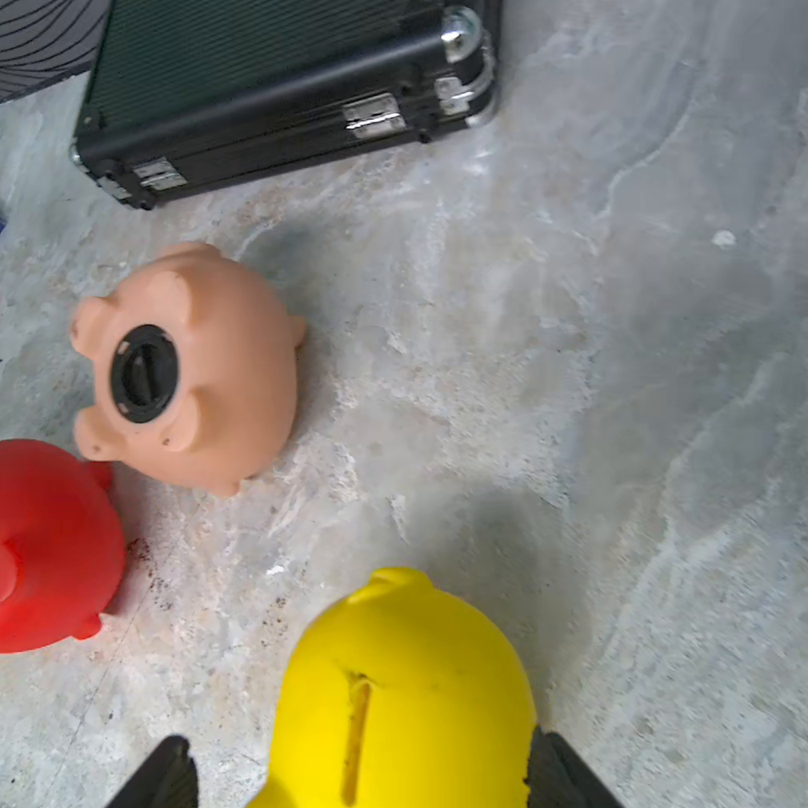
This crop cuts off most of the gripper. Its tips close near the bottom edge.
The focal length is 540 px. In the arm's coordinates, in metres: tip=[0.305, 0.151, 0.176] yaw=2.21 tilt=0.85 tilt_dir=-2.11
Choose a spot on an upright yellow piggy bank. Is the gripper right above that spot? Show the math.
Upright yellow piggy bank: pixel (406, 648)
Where the gripper would land: (460, 710)
Error right in the picture ~ -0.016 m
Error up in the picture ~ 0.018 m
Picture right, in the arm's axes = (cos(yaw), sin(yaw)) = (cos(2.21), sin(2.21)) = (-0.597, 0.803)
Picture up, in the arm's axes = (-sin(yaw), cos(yaw)) = (-0.803, -0.597)
Move = error right * picture right + error up * picture up = -0.016 * (-0.597, 0.803) + 0.018 * (-0.803, -0.597) = (-0.005, -0.024) m
Goal = tip + move = (0.305, 0.151) + (-0.005, -0.024) = (0.300, 0.127) m
Length of the move = sqrt((-0.005)**2 + (-0.024)**2) = 0.025 m
Lined up (within 0.02 m)? 0.025 >= 0.02, so no
